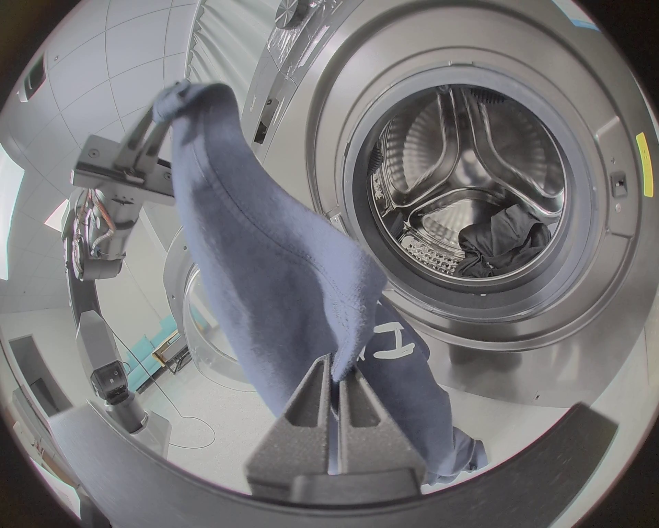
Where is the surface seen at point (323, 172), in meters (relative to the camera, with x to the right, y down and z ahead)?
(-0.010, -0.148, 0.271)

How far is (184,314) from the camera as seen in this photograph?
0.313m

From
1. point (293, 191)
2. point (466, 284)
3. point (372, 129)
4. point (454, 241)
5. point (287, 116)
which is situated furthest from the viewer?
point (454, 241)

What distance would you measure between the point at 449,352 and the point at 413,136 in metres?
0.491

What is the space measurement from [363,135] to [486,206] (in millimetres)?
373

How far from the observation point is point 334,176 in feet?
0.862

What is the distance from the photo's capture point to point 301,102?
194 millimetres

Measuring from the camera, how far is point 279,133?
0.260 m

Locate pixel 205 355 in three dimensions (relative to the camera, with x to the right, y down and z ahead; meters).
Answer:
(-0.285, 0.211, 0.330)

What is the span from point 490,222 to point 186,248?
0.682 meters

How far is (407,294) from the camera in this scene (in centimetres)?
29.5

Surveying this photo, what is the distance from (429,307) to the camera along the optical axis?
0.273m

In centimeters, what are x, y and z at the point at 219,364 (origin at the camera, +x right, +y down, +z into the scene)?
(-25.7, 23.5, 34.0)

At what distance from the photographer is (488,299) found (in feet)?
0.697

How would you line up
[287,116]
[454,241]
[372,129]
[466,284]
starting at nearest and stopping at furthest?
[372,129] → [287,116] → [466,284] → [454,241]

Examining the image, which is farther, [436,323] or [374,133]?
[436,323]

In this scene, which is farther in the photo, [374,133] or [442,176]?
[442,176]

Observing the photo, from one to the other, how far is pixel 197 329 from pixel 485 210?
736 millimetres

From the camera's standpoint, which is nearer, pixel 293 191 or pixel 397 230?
pixel 293 191

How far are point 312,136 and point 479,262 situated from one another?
1.318ft

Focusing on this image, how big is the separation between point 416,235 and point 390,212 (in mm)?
110

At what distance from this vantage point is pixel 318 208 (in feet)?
1.077

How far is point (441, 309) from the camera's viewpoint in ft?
0.842
